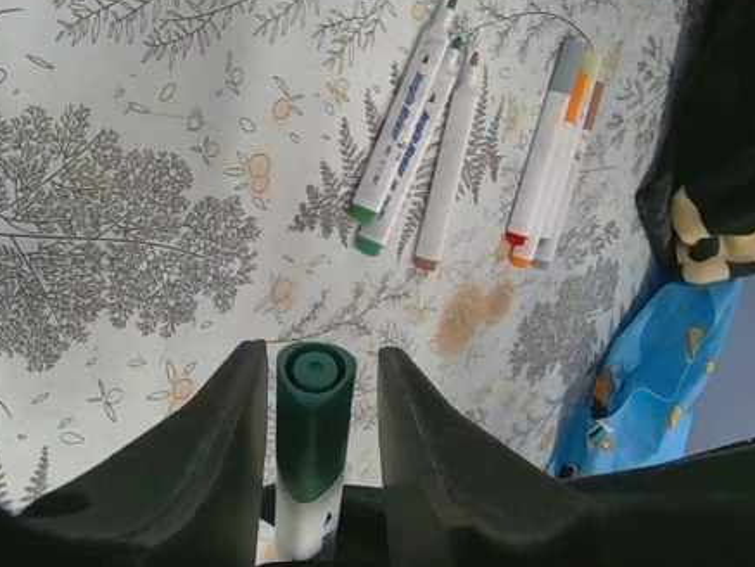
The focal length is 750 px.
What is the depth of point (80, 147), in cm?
24.0
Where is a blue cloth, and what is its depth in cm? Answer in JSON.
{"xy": [626, 431], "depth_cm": 60.6}
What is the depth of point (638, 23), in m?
0.490
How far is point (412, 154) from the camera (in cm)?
34.8
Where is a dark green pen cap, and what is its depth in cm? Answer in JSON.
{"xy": [315, 365], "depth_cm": 12.3}
